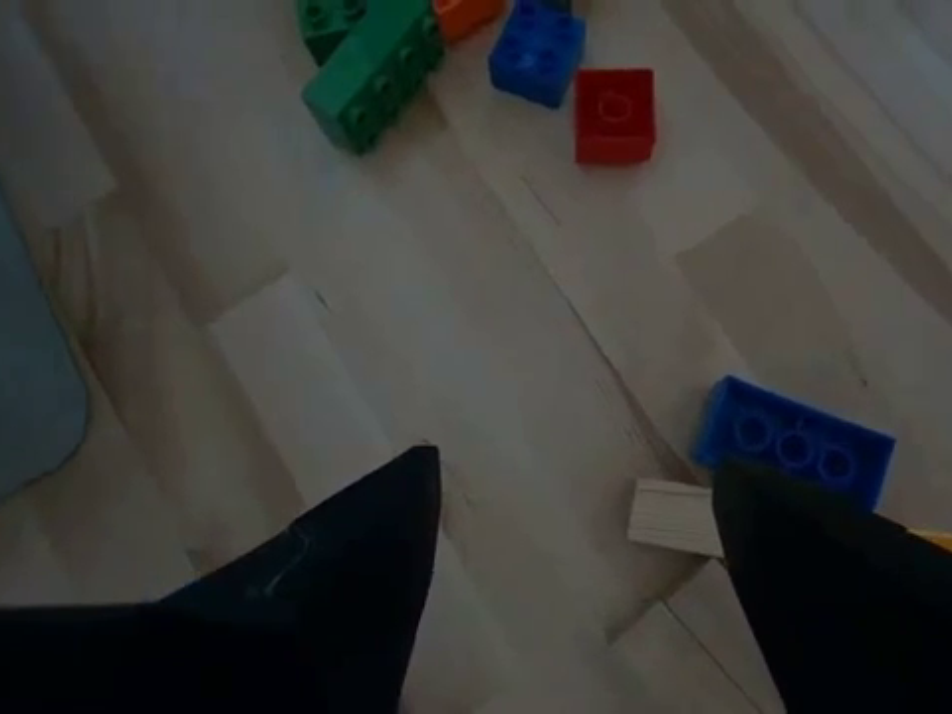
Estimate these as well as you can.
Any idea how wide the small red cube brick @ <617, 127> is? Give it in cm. The small red cube brick @ <617, 127>: about 3.2 cm.
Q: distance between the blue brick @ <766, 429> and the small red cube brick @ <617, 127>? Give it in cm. Estimated: 13.2 cm.
